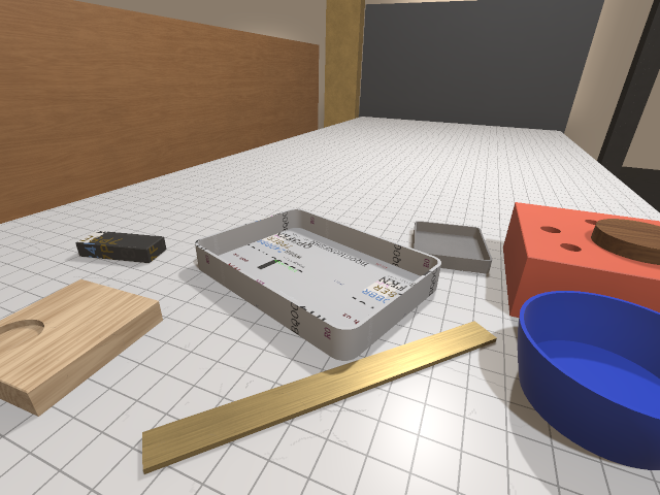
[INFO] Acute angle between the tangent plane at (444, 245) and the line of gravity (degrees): 90
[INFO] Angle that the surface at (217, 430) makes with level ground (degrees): 0
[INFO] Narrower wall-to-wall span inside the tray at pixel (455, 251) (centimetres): 6
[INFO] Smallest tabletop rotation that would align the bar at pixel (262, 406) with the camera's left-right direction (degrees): 25
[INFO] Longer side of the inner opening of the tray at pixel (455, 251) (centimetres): 7
